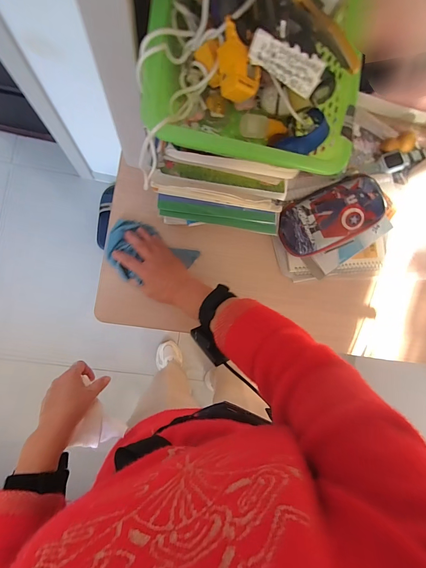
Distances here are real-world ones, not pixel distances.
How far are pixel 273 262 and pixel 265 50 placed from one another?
362 mm

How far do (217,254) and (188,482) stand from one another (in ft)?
1.331

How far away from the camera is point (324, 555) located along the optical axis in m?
0.142

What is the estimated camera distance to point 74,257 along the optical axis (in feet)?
4.841

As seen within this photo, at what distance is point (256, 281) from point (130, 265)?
24.4cm

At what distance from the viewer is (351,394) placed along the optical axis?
241 mm

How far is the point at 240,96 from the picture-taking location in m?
0.307

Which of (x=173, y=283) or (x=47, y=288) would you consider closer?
(x=173, y=283)

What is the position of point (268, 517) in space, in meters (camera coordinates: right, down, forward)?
(0.031, 0.131, 0.167)

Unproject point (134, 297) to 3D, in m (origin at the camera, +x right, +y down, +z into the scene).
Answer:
(-0.140, 0.023, 0.528)

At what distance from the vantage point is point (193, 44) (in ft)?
1.006

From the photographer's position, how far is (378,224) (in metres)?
0.608

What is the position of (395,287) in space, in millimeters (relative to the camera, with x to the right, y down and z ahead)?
(388, 7, 632)

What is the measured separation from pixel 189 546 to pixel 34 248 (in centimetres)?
146.8

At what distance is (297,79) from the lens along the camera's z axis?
0.297m

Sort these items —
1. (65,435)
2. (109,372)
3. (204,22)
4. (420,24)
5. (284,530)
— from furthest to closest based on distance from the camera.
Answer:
(109,372) > (420,24) > (65,435) > (204,22) > (284,530)

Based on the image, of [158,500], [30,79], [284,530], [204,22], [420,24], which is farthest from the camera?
[30,79]

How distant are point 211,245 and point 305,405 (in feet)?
1.208

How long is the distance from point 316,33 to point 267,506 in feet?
1.370

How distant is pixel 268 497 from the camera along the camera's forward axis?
0.179 meters

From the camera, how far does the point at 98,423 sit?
0.459 m

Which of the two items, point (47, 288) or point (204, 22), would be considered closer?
point (204, 22)

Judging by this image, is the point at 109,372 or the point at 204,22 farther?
the point at 109,372
